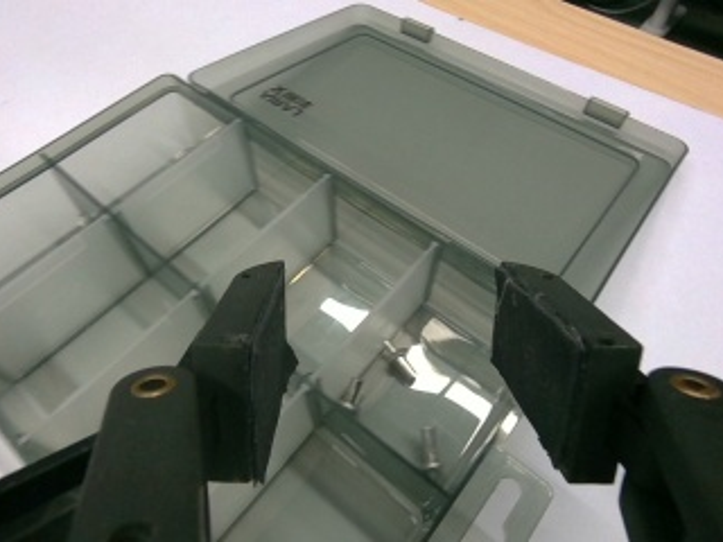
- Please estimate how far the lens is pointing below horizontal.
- 57 deg
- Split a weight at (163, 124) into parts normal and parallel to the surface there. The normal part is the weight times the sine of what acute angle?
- 4 deg
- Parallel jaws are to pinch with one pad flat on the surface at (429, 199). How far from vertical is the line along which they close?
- 1 deg
